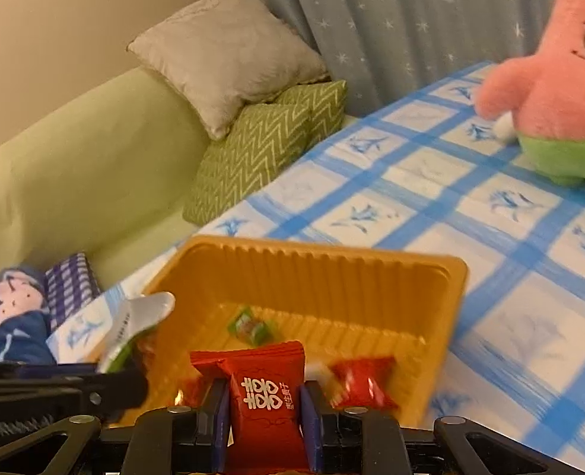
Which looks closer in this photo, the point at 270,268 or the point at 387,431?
the point at 387,431

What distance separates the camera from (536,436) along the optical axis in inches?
9.52

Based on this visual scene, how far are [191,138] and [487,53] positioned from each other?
2.915ft

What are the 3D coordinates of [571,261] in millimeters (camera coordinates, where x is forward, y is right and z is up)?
(342, 250, -15)

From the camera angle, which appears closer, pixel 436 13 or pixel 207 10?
pixel 436 13

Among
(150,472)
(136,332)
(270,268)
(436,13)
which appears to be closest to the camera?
(150,472)

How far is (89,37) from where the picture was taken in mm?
1299

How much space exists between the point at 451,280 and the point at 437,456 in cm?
22.2

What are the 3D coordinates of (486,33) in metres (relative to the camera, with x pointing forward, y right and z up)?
(0.764, 0.389, 0.416)

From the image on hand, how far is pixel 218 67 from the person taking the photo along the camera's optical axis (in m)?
1.164

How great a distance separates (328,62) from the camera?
1256mm

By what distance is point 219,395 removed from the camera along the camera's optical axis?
0.120 m

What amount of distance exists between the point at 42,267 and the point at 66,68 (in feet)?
2.223

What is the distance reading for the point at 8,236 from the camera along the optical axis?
3.648ft

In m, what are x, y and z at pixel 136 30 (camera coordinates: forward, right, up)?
(1.376, -0.532, 0.743)

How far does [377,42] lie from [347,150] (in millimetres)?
636

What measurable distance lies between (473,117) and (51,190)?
1.100m

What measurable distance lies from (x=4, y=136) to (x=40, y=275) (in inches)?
21.30

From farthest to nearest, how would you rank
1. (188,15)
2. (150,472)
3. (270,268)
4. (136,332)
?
(188,15) → (270,268) → (136,332) → (150,472)

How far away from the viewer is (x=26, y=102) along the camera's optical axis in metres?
1.246

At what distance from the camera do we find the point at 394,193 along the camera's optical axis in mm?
506

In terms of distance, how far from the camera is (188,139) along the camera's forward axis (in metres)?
1.325
